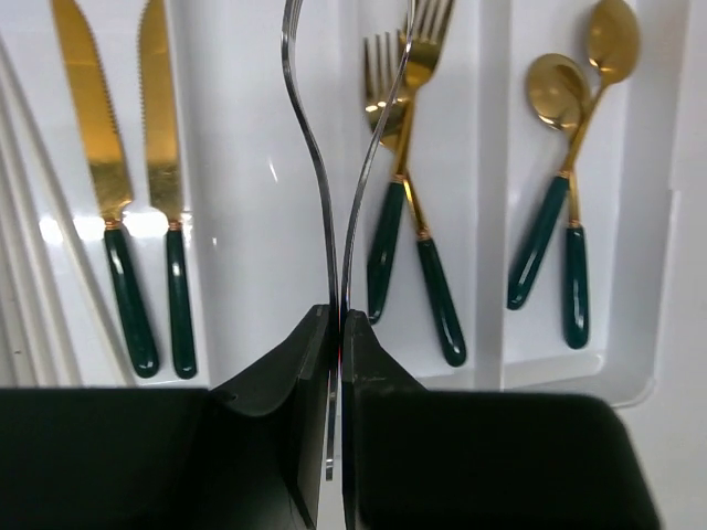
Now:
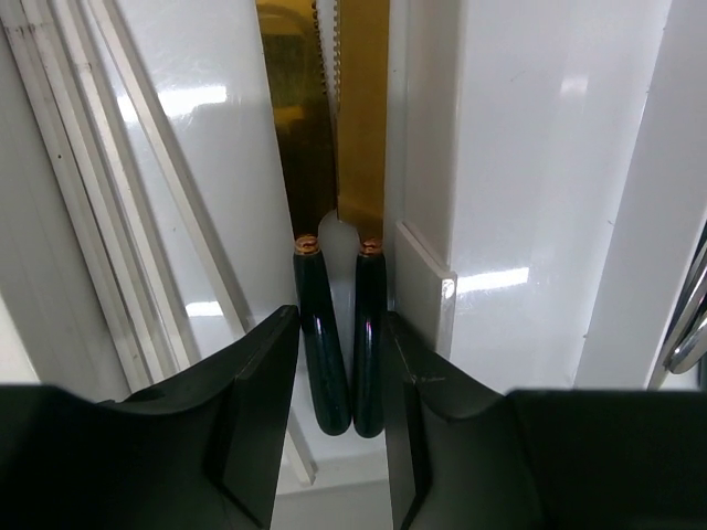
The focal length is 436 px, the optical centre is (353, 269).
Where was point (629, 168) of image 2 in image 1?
[344, 175]
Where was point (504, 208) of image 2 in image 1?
[264, 199]
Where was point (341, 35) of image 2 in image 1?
[145, 96]
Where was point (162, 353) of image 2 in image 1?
[31, 299]
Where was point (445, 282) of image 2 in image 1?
[185, 214]
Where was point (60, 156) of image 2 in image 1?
out of view
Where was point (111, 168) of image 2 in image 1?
[6, 168]
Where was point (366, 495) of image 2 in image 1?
hidden
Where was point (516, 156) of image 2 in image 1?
[265, 166]
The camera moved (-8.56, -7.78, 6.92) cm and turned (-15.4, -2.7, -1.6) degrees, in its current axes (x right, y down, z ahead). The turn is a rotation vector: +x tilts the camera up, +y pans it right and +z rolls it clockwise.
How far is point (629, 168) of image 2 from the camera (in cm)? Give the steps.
Same point in image 1: (344, 175)
Lens distortion: small
With the camera's turn undone = (344, 175) rotated by (15.4, 2.7, 1.6) degrees = (369, 41)
Parallax in x = 369 − 629 = -260 px
Pixels from centre = 369 − 353 = 16 px
Depth = (focal length × move right − pixels from centre × move ahead) ÷ parallax = (436 × (-8.56) − 16 × 6.92) ÷ (-260) = (-3732.16 − 110.72) ÷ (-260) = -3842.88 ÷ (-260) = 14.8 cm
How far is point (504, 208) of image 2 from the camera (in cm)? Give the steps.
Same point in image 1: (264, 199)
Lens distortion: small
With the camera's turn undone = (264, 199) rotated by (15.4, 2.7, 1.6) degrees = (283, 69)
Parallax in x = 283 − 504 = -221 px
Pixels from centre = 283 − 353 = -70 px
Depth = (focal length × move right − pixels from centre × move ahead) ÷ parallax = (436 × (-8.56) − (-70) × 6.92) ÷ (-221) = (-3732.16 − (-484.4)) ÷ (-221) = -3247.76 ÷ (-221) = 14.7 cm
